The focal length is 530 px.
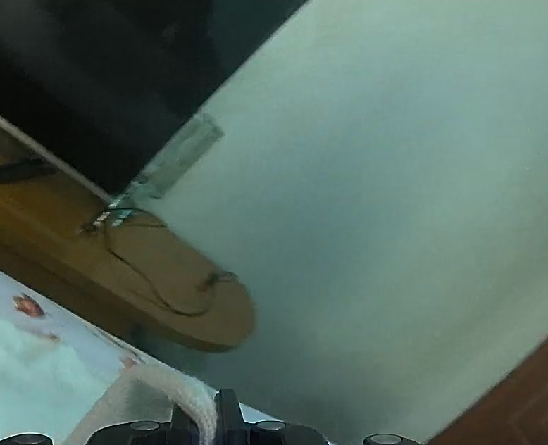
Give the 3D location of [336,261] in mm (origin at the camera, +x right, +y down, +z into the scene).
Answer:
(176, 108, 1484)

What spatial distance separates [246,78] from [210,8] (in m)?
0.352

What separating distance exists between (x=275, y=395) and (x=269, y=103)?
93.1cm

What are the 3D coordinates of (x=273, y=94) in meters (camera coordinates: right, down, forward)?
(0.003, -0.296, 1.202)

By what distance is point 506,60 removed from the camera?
1.337 m

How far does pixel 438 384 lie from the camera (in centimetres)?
189.5

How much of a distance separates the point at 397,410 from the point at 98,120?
5.195ft

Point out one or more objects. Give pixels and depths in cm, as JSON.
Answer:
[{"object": "long wooden console", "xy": [77, 238], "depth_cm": 80.9}]

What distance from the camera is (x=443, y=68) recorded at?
131.3cm

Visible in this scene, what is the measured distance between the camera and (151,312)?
2.703ft

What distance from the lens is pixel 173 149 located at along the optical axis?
1.032 m

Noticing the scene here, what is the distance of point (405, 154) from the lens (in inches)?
55.33

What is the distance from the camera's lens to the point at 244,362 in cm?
152.8

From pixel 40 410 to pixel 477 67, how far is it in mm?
1363

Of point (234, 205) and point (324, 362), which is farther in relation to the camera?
point (324, 362)

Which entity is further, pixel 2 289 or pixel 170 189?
pixel 170 189

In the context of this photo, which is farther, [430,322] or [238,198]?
[430,322]

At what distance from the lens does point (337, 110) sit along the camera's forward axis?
1280 millimetres
